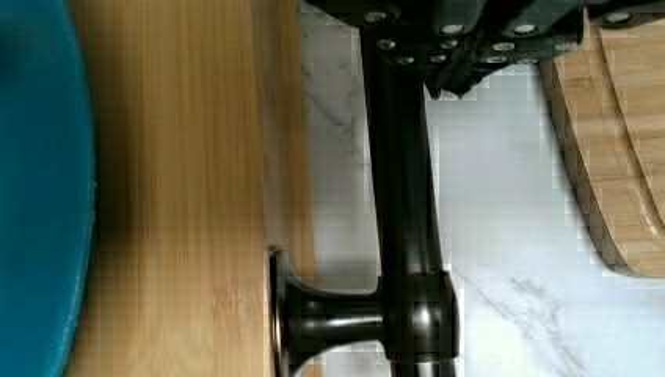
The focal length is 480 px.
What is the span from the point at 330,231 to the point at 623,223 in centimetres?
18.7

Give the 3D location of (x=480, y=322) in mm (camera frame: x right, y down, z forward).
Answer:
(95, 94, 327)

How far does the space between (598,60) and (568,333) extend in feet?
0.590

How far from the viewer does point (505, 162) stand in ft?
1.111

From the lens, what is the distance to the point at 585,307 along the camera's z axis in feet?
1.074

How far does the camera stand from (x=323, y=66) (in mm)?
348

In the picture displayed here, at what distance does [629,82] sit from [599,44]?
0.030 meters

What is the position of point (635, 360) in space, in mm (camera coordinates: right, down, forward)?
(196, 117, 320)

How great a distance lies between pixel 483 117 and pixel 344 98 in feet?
0.327

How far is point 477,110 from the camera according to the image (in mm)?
343

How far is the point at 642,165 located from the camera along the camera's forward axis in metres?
0.303

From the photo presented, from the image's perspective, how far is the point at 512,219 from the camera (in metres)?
0.334

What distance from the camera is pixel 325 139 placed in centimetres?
34.3

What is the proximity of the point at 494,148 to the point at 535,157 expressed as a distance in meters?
0.028

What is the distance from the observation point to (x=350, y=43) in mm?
350

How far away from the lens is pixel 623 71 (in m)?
0.307

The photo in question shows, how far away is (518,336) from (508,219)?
3.10 inches

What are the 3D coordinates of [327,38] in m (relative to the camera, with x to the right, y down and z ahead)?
(-0.009, -0.105, 0.351)
